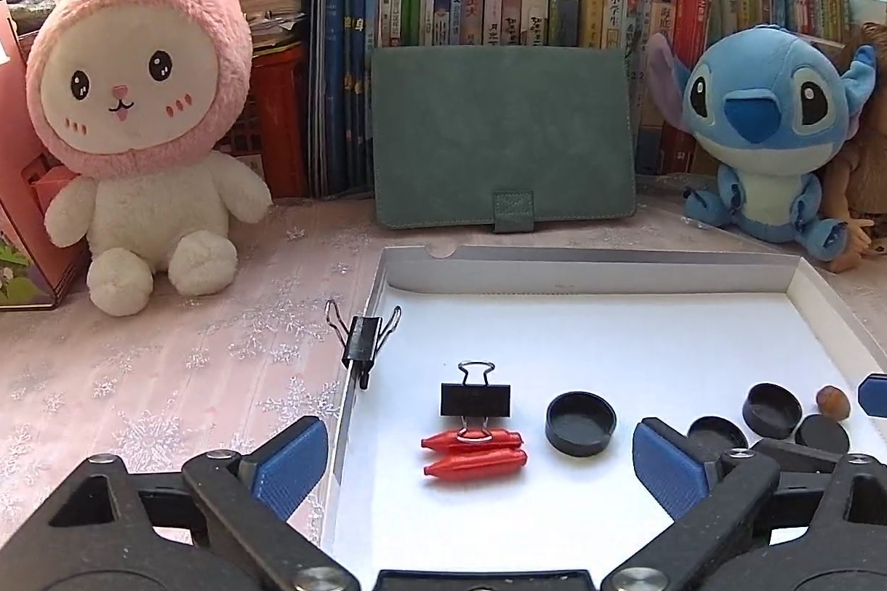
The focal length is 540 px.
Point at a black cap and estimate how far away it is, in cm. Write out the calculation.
Position in the image: (580, 424)
Endpoints: (547, 411), (611, 437)
Apparent size = √((611 - 547)² + (437 - 411)²) = 69 px
Actual size ≈ 3.5 cm
Depth = focal length · actual size / apparent size = 540 · 3.5 / 69 = 27.4 cm
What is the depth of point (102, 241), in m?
0.317
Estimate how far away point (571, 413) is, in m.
0.263
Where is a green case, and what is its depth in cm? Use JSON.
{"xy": [502, 137], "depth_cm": 42.6}
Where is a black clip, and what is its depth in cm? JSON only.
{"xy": [477, 400], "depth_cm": 25.5}
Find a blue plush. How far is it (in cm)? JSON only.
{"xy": [771, 133], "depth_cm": 37.3}
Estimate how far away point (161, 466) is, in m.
0.225
